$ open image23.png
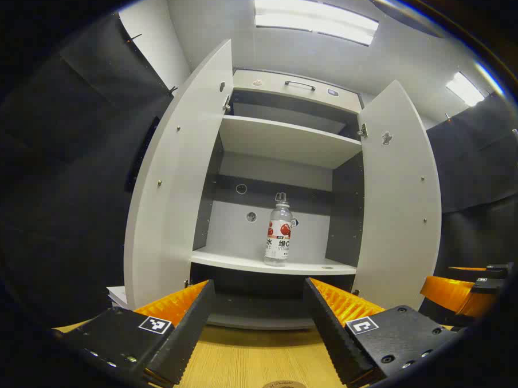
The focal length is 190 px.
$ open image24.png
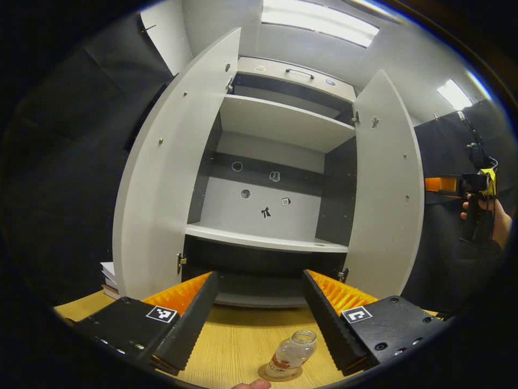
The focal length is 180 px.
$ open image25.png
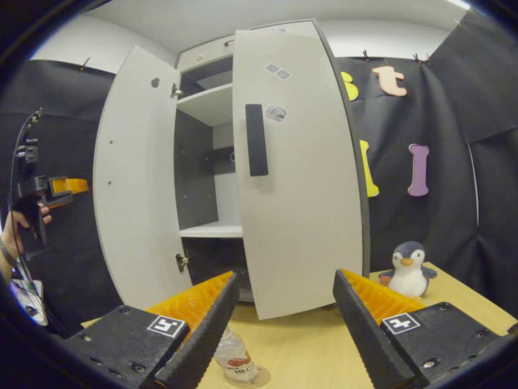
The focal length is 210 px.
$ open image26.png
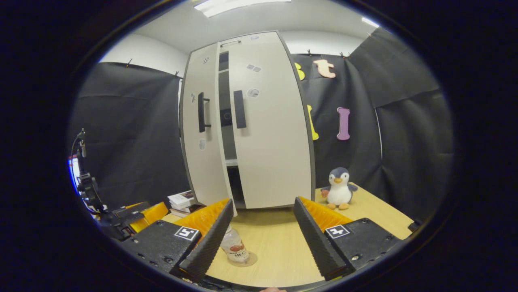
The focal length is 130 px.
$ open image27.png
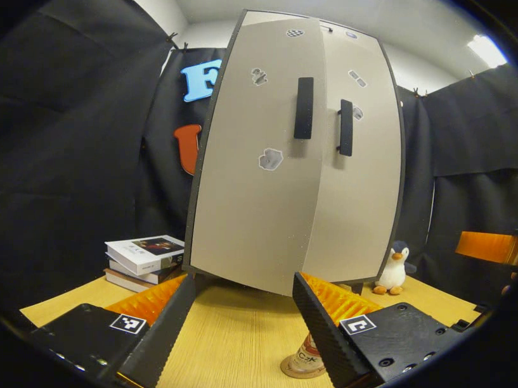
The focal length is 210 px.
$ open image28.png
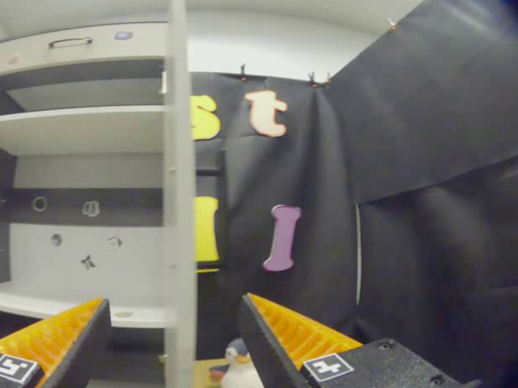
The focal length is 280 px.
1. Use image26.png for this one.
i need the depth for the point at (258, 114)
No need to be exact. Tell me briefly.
Its depth is about 41 cm.
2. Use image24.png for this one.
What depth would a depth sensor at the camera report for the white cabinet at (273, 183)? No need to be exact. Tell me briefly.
About 68 cm from the camera.
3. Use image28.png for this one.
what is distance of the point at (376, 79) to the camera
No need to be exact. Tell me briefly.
Estimated at 98 cm.
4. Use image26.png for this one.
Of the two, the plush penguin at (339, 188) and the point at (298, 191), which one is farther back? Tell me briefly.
The plush penguin at (339, 188), by depth.
